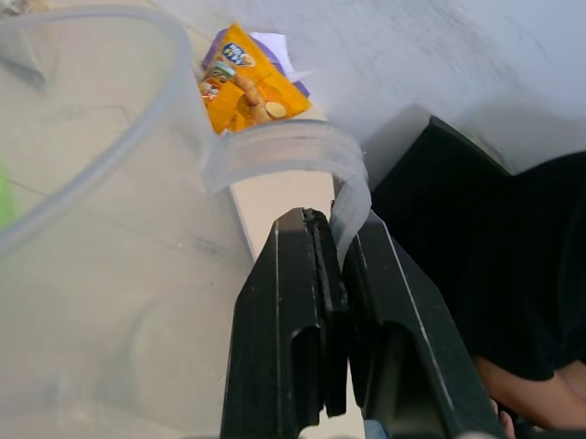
distance camera the surface at (428, 283) Answer: around 2.5 inches
the surface at (532, 47) vs the surface at (302, 285), which is further away Answer: the surface at (532, 47)
is the surface at (212, 86) nearer to camera compared to the surface at (385, 79)
(Y/N) Answer: Y
What's the camera depth reading for the surface at (281, 31)? Answer: around 24.8 inches
